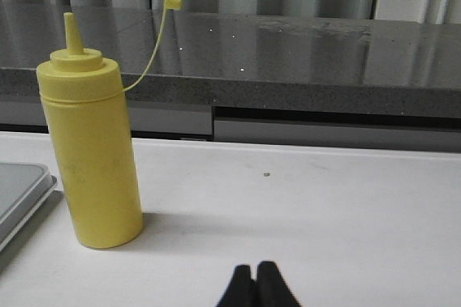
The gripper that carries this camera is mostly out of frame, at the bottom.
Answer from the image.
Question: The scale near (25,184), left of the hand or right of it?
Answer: left

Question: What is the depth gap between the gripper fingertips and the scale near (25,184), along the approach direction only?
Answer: around 275 mm

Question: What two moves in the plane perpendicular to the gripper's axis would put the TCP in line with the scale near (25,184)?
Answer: 232 mm to the left / 68 mm down

